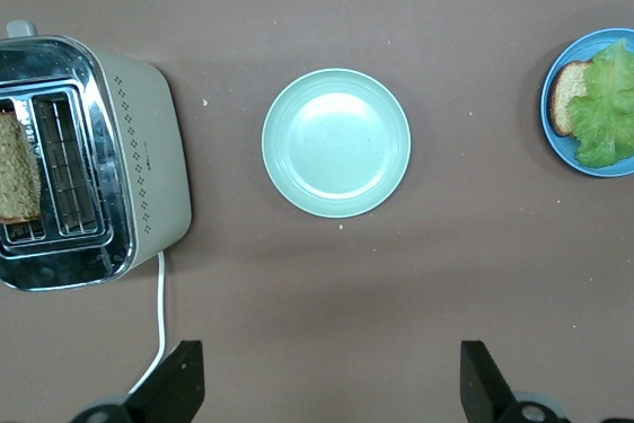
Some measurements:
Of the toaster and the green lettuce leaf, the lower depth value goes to the toaster.
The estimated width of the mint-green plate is 8 inches.
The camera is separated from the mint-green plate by 24 inches.
